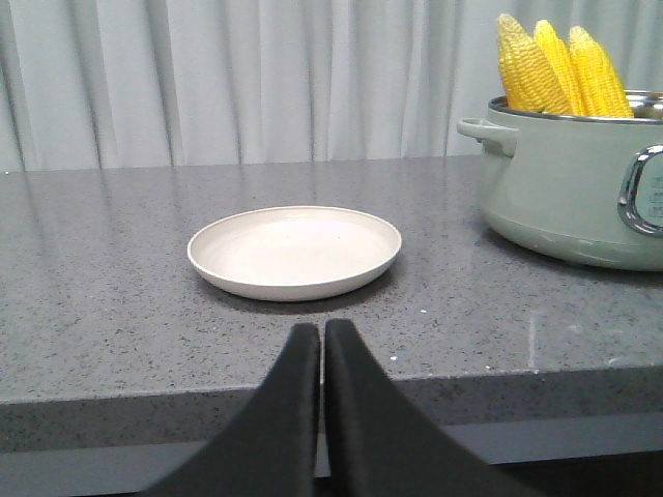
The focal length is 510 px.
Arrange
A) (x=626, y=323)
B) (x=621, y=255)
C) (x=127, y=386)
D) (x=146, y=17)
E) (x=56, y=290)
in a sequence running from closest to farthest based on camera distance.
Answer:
(x=127, y=386) < (x=626, y=323) < (x=621, y=255) < (x=56, y=290) < (x=146, y=17)

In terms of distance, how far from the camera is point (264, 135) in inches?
35.77

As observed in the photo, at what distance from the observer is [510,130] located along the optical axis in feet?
1.501

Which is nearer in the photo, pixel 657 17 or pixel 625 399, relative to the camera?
pixel 625 399

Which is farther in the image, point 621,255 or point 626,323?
point 621,255

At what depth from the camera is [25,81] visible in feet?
2.791

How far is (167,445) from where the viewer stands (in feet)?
1.098

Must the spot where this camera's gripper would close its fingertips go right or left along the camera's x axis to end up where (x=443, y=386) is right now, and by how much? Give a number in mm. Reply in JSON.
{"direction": "right", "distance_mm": 79}

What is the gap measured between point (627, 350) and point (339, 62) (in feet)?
2.145

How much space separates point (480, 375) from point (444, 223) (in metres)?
0.286

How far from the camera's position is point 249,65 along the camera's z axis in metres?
0.880

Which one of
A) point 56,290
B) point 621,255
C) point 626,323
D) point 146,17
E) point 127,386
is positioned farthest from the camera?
point 146,17

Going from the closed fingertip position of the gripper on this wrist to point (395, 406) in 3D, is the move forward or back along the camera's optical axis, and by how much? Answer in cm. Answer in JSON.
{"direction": "back", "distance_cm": 4.0}

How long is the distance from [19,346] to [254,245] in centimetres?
21.7

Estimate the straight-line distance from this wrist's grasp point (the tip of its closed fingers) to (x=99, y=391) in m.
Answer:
0.253

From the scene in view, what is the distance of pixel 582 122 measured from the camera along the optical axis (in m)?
0.412

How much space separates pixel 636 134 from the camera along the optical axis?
1.293 ft

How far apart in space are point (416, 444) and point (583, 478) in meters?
0.386

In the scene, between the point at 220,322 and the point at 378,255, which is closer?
the point at 220,322

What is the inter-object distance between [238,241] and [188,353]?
17.6cm

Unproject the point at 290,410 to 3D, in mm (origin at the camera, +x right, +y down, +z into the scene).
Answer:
(-5, 29, 80)

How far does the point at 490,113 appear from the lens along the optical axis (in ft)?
1.640

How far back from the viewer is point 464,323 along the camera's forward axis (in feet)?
1.262

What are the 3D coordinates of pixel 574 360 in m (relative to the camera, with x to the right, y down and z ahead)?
(0.166, 0.087, 0.338)

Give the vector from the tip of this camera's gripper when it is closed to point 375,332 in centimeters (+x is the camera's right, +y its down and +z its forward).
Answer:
(4.0, 4.7, 25.4)

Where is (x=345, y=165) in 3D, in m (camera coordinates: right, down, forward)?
(0.045, -0.107, 0.889)

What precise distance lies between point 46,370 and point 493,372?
29.2 cm
